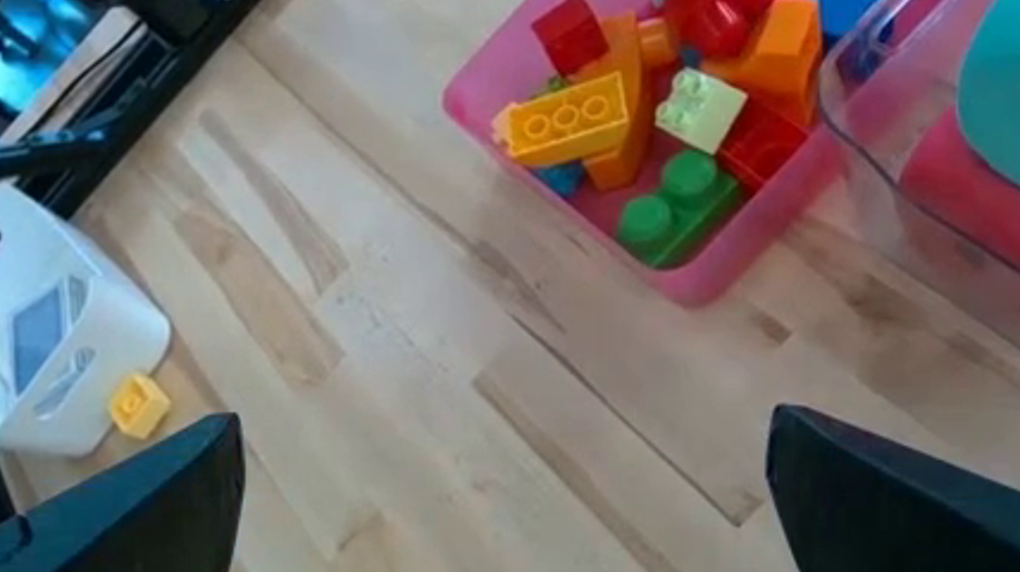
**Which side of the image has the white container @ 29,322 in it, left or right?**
left

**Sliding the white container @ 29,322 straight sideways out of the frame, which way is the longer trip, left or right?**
right

